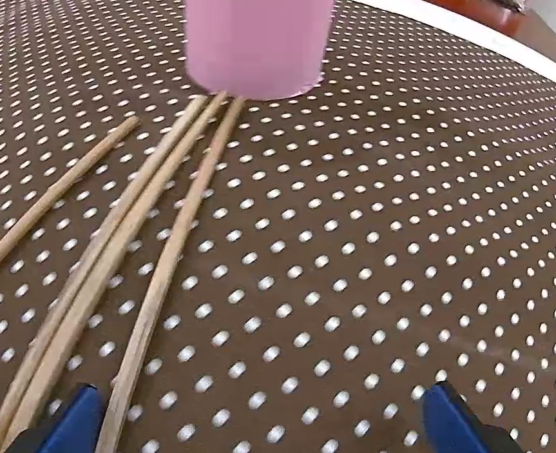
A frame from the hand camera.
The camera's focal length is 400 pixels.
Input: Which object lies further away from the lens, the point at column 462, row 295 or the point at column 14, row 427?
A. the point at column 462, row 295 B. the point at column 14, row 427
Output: A.
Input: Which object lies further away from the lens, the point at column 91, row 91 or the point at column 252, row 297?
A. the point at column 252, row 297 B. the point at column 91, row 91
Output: B.
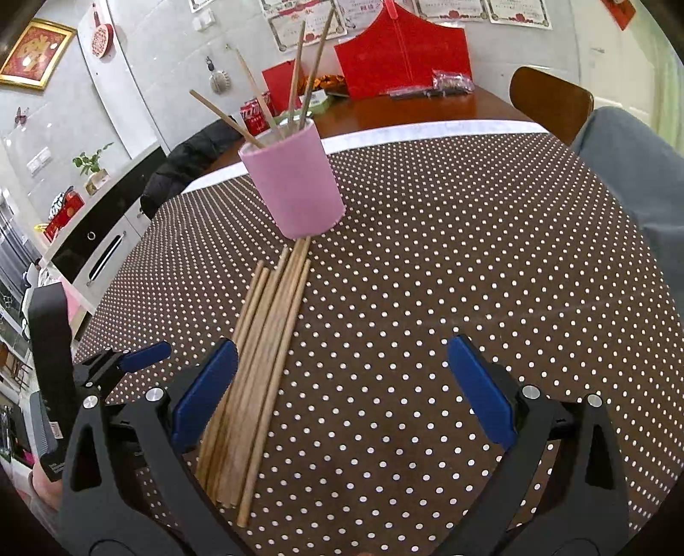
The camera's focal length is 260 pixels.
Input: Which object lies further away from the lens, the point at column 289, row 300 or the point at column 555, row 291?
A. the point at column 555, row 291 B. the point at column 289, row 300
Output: B.
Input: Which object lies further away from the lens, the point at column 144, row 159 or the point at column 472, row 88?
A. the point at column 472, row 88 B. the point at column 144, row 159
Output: B.
